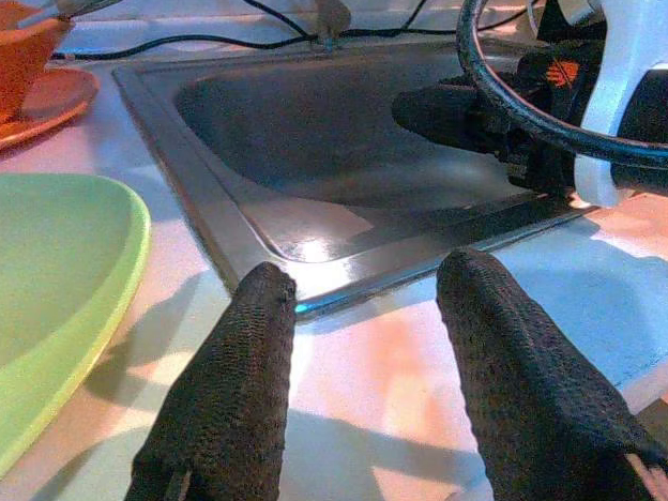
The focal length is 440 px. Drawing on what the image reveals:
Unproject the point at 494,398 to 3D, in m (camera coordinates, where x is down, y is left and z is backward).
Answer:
(0.025, -0.027, -0.072)

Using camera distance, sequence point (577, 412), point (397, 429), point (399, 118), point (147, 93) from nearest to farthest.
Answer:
point (577, 412) → point (397, 429) → point (399, 118) → point (147, 93)

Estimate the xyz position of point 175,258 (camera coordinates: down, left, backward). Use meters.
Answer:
(0.003, 0.062, -0.166)

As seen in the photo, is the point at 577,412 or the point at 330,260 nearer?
the point at 577,412

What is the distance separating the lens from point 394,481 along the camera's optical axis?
0.321 ft

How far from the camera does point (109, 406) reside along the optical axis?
112 millimetres

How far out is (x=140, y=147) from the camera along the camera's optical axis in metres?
0.26

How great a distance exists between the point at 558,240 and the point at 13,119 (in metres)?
0.32

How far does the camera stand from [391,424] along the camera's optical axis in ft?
0.36

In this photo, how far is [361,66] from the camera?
0.48m

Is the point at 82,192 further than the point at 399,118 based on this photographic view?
No

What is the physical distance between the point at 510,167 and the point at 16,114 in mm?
303

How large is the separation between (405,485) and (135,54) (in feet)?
1.63

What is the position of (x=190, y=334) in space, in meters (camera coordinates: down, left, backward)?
(0.026, 0.045, -0.132)

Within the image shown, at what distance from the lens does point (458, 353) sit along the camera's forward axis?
92 millimetres

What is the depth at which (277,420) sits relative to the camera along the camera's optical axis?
77 mm

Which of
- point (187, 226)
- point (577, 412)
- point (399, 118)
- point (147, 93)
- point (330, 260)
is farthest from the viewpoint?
point (147, 93)

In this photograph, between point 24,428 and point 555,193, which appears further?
point 555,193

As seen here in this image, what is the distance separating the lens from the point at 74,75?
32.6cm

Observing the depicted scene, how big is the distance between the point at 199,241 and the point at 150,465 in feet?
0.42

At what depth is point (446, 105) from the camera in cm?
21.4

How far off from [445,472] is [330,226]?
0.317 feet

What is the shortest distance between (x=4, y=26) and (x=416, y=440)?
388 millimetres
